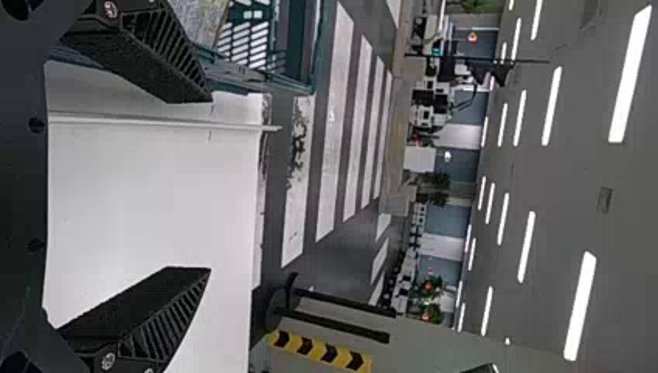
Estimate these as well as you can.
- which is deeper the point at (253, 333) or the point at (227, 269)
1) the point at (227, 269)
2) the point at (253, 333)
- 2
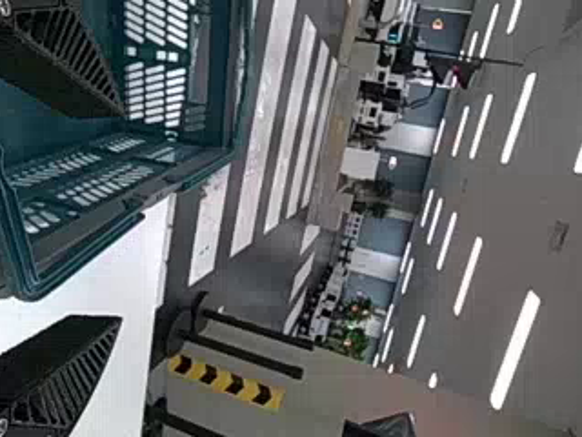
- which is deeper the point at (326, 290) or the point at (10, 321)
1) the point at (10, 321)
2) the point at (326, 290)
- 2
